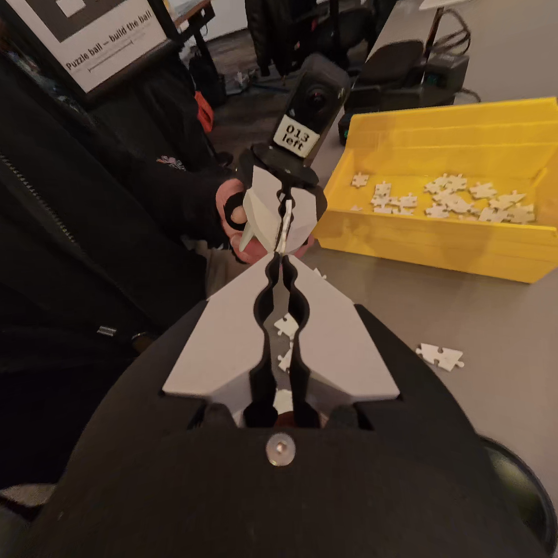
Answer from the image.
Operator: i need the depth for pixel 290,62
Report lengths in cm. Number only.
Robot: 168.4
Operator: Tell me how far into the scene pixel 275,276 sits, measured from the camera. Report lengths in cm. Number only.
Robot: 12.7
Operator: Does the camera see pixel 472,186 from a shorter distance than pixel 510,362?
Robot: no
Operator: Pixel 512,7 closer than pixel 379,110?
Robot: no
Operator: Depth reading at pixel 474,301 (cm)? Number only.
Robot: 29.4
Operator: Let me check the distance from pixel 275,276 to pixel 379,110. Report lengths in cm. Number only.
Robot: 55.8
